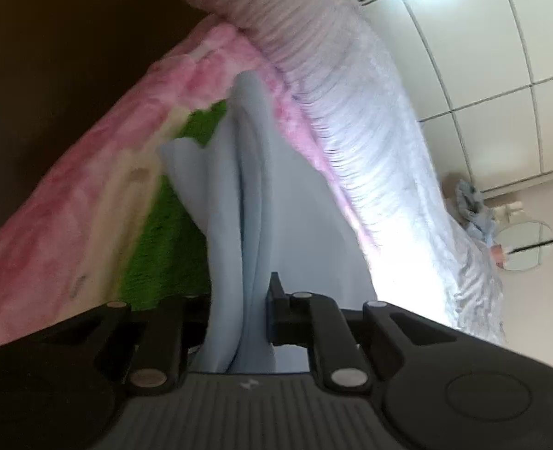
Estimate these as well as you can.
### Find the depth of the point at (469, 143). I need it in cm.
about 194.0 cm

### Work out how far the ribbed white-lilac quilt at (329, 54) is from the camera's viewpoint. I need it in cm.
about 55.5 cm

### Check the photo: how much farther is the point at (484, 142) than the point at (8, 38), in cm?
about 119.7 cm

### Range to the point at (80, 70), in cm?
about 92.8 cm

